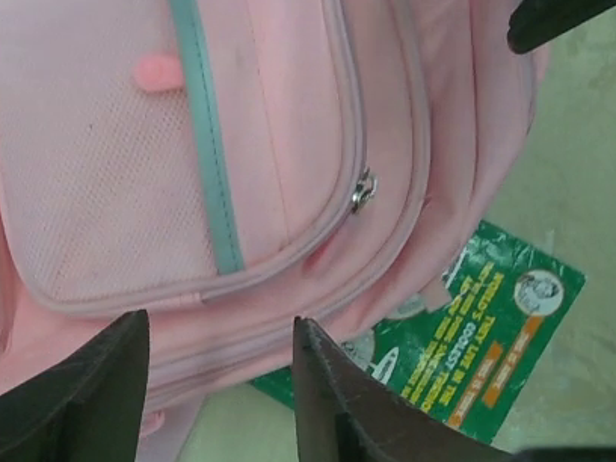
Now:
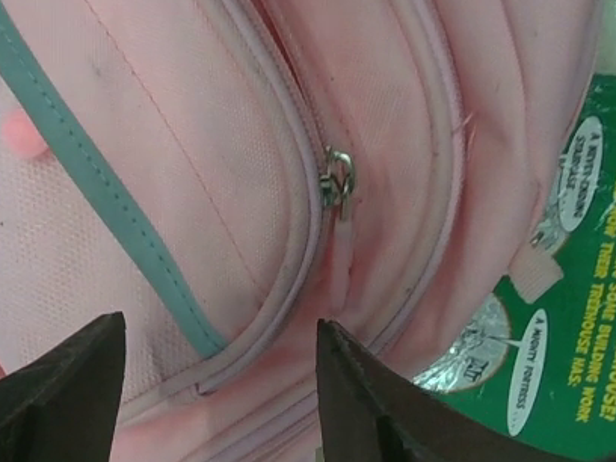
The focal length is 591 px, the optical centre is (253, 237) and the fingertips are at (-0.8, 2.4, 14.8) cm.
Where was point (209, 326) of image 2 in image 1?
[238, 250]
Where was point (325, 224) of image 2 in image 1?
[346, 212]
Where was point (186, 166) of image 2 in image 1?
[267, 143]
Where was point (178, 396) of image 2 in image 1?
[181, 297]
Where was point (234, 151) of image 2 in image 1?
[309, 146]
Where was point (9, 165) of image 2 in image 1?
[121, 87]
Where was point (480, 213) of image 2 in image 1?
[416, 253]
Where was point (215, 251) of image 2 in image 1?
[266, 202]
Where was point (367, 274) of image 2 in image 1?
[336, 262]
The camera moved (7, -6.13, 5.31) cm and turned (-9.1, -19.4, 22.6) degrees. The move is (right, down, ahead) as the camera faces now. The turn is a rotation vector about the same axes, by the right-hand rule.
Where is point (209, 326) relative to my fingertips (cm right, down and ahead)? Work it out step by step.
Same point in image 1: (238, 250)
Lens distortion: small
With the camera's turn undone = (238, 250) rotated by (9.1, 19.4, -22.6) degrees = (428, 120)
Disparity in x = 428 − 209 = 219 px
Pixels from centre = 428 − 253 = 175 px
Depth = (focal length × move right − pixels from centre × move ahead) ÷ disparity = (591 × 7 − 175 × 5.31) ÷ 219 = (4137 − 929.25) ÷ 219 = 3207.75 ÷ 219 = 14.6 cm
Right of the camera = (x − centre x) × depth ÷ focal length = (209 − 253) × 14.6 ÷ 591 = -1.1 cm
Down from the camera = (y − centre y) × depth ÷ focal length = (326 − 237) × 14.6 ÷ 591 = 2.2 cm
From the fingertips = (right, down, depth) − fingertips = (-1.1, 2.2, 14.6) − (-0.8, 2.4, 14.8) = (-0.3, -0.2, -0.2) cm
Would the fingertips close on that exact spot? yes
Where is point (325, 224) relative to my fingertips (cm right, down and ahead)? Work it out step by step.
Same point in image 1: (346, 212)
Lens distortion: small
With the camera's turn undone = (346, 212) rotated by (9.1, 19.4, -22.6) degrees = (532, 27)
Disparity in x = 532 − 325 = 207 px
Pixels from centre = 532 − 253 = 279 px
Depth = (focal length × move right − pixels from centre × move ahead) ÷ disparity = (591 × 7 − 279 × 5.31) ÷ 207 = (4137 − 1481.49) ÷ 207 = 2655.51 ÷ 207 = 12.8 cm
Right of the camera = (x − centre x) × depth ÷ focal length = (325 − 253) × 12.8 ÷ 591 = 1.6 cm
Down from the camera = (y − centre y) × depth ÷ focal length = (224 − 237) × 12.8 ÷ 591 = -0.3 cm
From the fingertips = (right, down, depth) − fingertips = (1.6, -0.3, 12.8) − (-0.8, 2.4, 14.8) = (2.4, -2.7, -2.0) cm
Would the fingertips close on that exact spot? no
